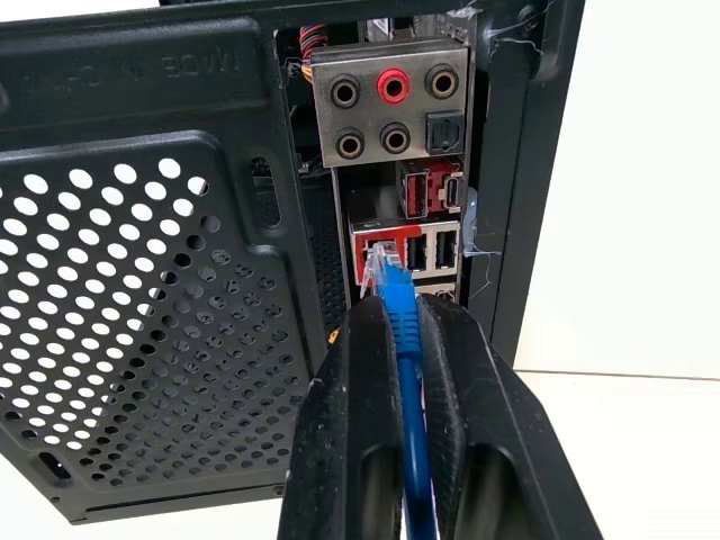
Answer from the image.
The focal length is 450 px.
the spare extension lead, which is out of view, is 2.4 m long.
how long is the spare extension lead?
2.4 m

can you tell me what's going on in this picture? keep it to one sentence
a black gripper is holding a blue ethernet cable with its plug at a port on the back of a black computer case.

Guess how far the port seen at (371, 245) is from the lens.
12.8 cm from the camera.

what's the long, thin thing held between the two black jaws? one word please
cable

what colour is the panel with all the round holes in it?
it's black

